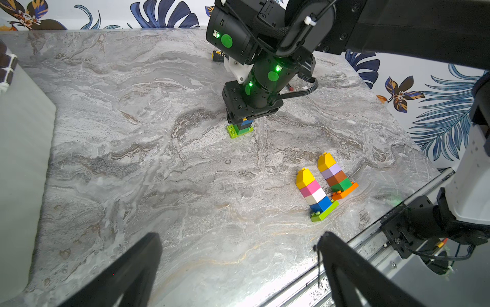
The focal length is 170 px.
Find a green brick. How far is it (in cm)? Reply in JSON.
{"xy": [341, 187], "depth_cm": 40.0}
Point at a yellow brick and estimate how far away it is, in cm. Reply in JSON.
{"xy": [305, 178], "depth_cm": 38.8}
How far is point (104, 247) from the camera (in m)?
0.281
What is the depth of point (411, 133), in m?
0.640
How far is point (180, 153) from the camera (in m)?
0.379
